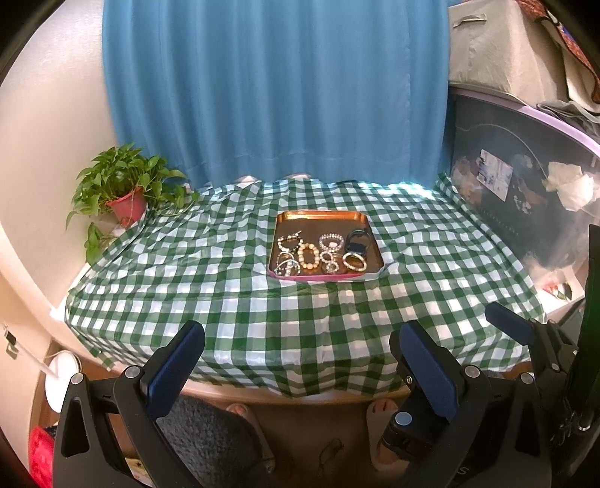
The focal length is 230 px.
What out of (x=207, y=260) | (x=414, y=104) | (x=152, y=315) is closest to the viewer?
(x=152, y=315)

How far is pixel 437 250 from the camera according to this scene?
0.53m

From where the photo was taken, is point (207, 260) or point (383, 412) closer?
point (207, 260)

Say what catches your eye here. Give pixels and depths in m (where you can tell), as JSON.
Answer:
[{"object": "green checked tablecloth", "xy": [225, 300], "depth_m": 0.445}, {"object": "dark watch", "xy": [358, 242], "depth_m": 0.569}, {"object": "cream beaded bracelet", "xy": [308, 256]}]

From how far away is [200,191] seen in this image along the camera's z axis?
2.643 feet

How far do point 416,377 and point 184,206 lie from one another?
2.745ft

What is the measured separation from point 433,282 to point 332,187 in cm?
49.6

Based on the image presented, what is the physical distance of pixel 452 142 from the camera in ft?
2.23

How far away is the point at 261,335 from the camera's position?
38.5cm

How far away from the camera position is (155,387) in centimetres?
6.8

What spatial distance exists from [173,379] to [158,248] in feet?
1.99

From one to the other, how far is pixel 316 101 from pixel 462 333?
0.74 metres

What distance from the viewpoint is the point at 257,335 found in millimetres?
385

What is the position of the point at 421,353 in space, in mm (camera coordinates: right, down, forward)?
(61, 50, 97)

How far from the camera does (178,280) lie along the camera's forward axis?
490 millimetres

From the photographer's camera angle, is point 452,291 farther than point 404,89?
No

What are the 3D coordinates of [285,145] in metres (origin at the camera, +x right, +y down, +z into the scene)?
(-0.056, -0.385, 0.752)

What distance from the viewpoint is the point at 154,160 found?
22.60 inches
